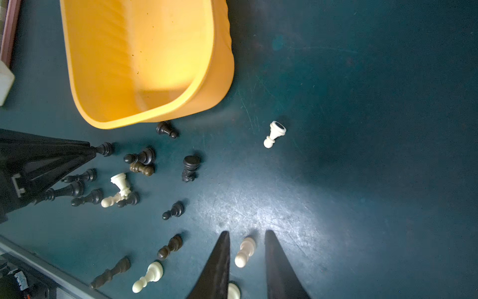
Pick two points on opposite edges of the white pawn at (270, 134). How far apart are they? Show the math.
Actual span ≈ 2.4 cm
Edges: (263, 142), (281, 124)
Span in the image = √((281 - 263)² + (142 - 124)²) = 25 px
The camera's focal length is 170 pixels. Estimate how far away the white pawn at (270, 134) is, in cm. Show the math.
Depth = focal length · actual span / span in the image = 170 · 2.4 / 25 = 16.3 cm
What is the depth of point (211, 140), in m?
0.195
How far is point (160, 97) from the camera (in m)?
0.211
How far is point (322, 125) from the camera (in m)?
0.155
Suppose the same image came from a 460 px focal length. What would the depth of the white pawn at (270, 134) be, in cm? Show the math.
Depth = focal length · actual span / span in the image = 460 · 2.4 / 25 = 44.2 cm
